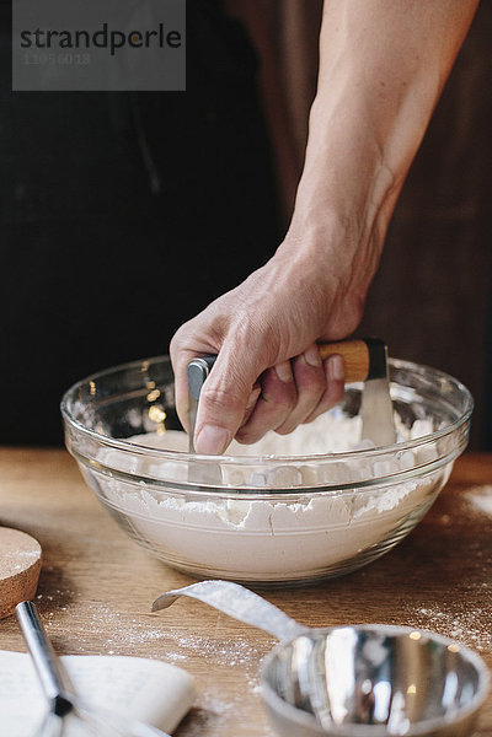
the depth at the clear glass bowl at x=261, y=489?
67.4 centimeters
